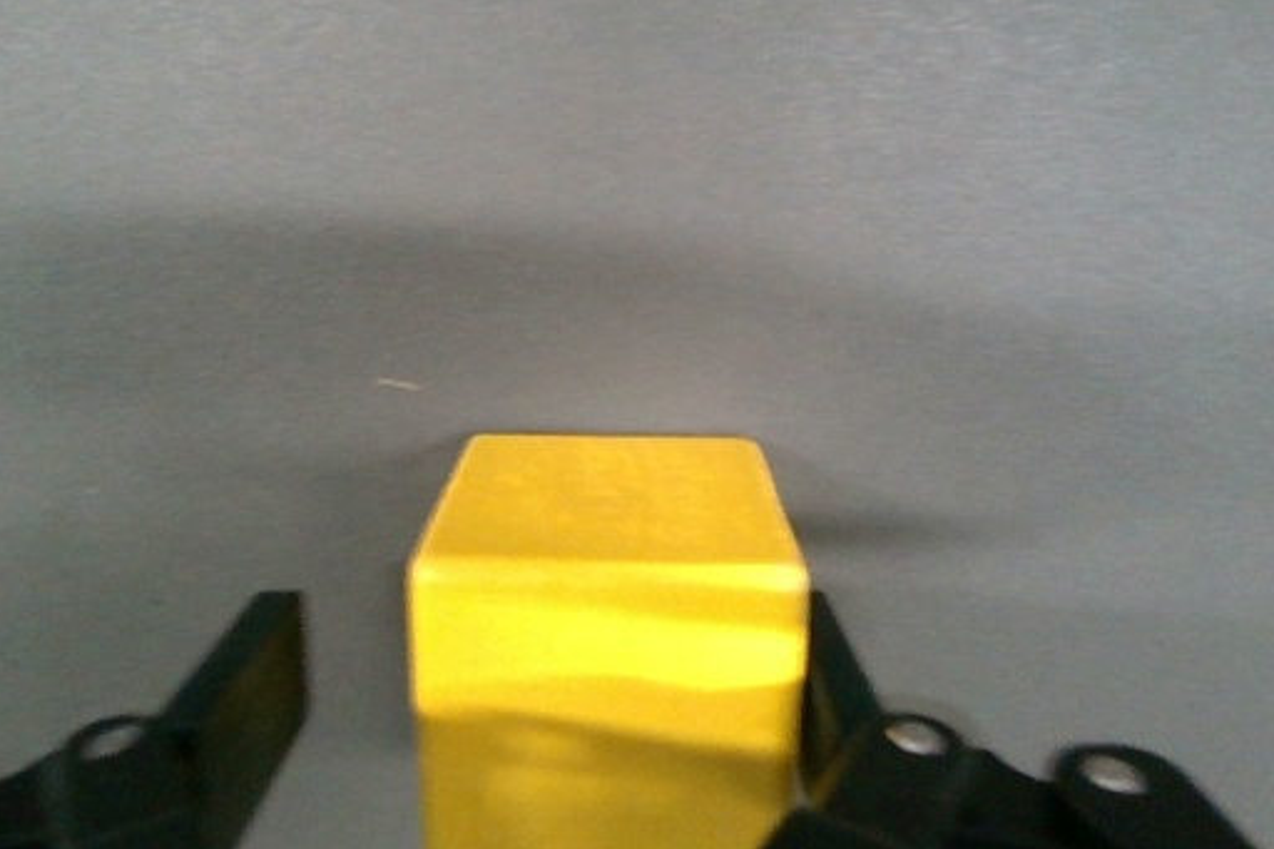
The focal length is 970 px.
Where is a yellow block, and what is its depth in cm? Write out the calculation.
Position in the image: (613, 586)
Endpoints: (414, 663), (802, 663)
Size in pixels = 802 - 414 = 388 px
Physical size ≈ 4.8 cm
Depth = focal length × physical size / size in pixels = 970 × 4.8 / 388 = 12.0 cm
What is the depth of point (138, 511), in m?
0.17
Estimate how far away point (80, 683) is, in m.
0.17
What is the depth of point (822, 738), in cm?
12.0
